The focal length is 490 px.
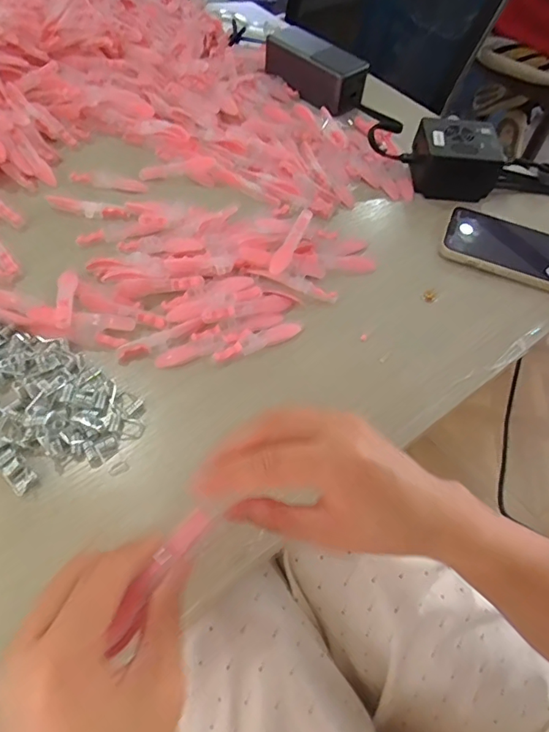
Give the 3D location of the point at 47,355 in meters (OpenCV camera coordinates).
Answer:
(-0.171, -0.008, 0.367)

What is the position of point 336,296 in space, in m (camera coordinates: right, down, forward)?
(0.053, -0.059, 0.416)

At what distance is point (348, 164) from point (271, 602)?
431 millimetres

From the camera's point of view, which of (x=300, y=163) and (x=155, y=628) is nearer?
(x=155, y=628)

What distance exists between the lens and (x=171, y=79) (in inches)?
22.49

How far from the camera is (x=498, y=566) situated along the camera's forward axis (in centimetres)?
26.4

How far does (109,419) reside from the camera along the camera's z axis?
13.53 inches

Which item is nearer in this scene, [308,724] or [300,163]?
[308,724]

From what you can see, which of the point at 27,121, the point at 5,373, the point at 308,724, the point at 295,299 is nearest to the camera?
the point at 308,724

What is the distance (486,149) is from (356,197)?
0.130m

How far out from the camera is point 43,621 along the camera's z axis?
18.8 centimetres

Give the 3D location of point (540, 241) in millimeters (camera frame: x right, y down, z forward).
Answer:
(249, -117, 457)

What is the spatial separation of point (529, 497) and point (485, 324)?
879mm

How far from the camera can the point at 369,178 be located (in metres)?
0.513

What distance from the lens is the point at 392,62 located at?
172.4 cm

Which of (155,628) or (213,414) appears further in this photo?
(213,414)

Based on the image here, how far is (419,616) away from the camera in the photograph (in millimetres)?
349

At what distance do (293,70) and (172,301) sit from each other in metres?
0.368

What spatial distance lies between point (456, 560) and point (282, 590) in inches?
5.80

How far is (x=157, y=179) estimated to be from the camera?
1.620ft

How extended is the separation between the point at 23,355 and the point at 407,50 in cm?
178.3

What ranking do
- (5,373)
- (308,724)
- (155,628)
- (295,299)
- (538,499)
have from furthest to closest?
(538,499), (295,299), (5,373), (308,724), (155,628)

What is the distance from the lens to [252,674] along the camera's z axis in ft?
1.052
